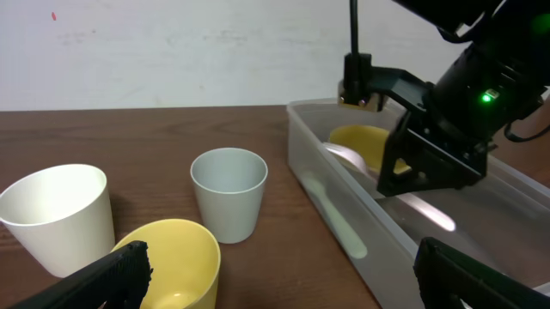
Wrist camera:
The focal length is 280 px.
**Would the left-right distance between the white cup at (70, 190) and the yellow cup at (184, 256) start shrinking if the white cup at (70, 190) rolled toward the left of the picture?**
no

**Coming at the yellow cup at (184, 256) from the same side as the white cup at (70, 190): is that the left or right in the camera image?**
left

